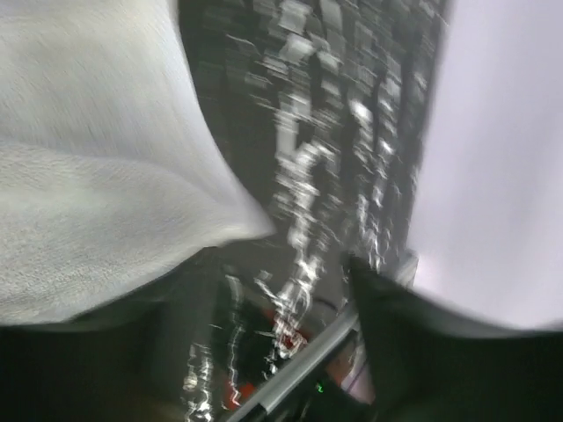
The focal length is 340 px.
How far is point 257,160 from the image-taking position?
0.227m

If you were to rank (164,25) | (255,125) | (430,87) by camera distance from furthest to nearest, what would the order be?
(430,87) > (255,125) > (164,25)

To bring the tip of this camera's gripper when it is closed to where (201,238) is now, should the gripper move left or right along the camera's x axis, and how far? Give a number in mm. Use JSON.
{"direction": "left", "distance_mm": 48}

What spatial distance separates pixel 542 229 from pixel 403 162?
21.5 cm

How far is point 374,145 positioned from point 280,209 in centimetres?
14.3

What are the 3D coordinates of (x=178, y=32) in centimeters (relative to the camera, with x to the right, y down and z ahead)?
(-4.9, -8.6, 16.1)

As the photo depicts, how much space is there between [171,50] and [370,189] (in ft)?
0.857

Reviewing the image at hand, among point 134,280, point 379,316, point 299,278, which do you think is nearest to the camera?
point 379,316

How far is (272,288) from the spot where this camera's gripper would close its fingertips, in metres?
0.143

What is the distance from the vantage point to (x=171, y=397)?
0.309ft

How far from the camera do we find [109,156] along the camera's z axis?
15.5 cm

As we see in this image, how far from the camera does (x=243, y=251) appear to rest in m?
0.244

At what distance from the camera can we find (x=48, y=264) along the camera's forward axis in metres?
0.149

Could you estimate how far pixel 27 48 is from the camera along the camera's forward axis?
0.121 meters

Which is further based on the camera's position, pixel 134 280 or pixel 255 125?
pixel 255 125

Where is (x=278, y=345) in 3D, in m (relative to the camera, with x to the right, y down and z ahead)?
(-0.004, 0.124, 0.322)

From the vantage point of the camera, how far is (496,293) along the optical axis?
52.3 centimetres

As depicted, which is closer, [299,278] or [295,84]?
[295,84]

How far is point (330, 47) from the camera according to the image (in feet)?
0.816

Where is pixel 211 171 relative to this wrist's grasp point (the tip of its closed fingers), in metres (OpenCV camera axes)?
(-0.040, -0.044, 0.052)

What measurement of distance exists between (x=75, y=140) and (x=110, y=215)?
38mm

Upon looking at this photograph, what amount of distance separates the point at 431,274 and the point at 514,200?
0.186 metres

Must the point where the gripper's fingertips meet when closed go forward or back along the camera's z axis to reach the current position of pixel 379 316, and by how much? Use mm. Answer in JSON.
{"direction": "back", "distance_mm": 56}

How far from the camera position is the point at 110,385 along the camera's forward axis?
0.205ft

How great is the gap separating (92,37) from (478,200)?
50.2cm

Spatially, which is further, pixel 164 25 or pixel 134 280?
pixel 134 280

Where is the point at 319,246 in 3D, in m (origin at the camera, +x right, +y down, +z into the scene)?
(0.035, 0.031, 0.324)
